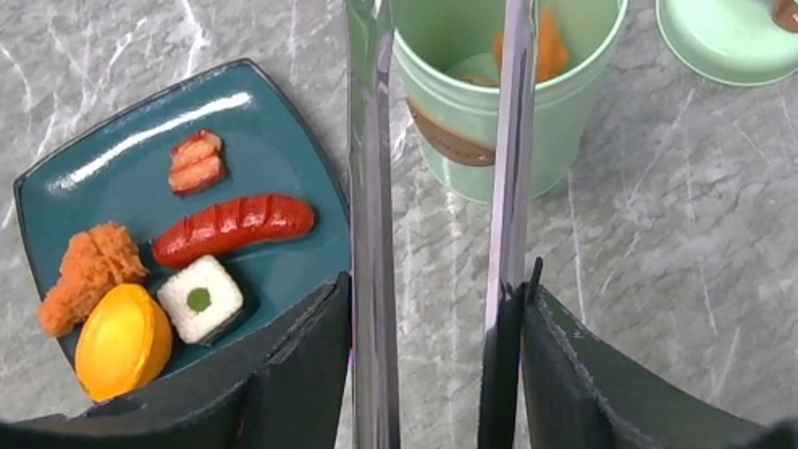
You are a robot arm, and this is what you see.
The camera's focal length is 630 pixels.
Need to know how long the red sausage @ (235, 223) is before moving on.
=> about 3.7 inches
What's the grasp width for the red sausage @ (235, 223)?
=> about 1.1 inches
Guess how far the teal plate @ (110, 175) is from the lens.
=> about 15.6 inches
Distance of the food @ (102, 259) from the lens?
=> about 14.0 inches
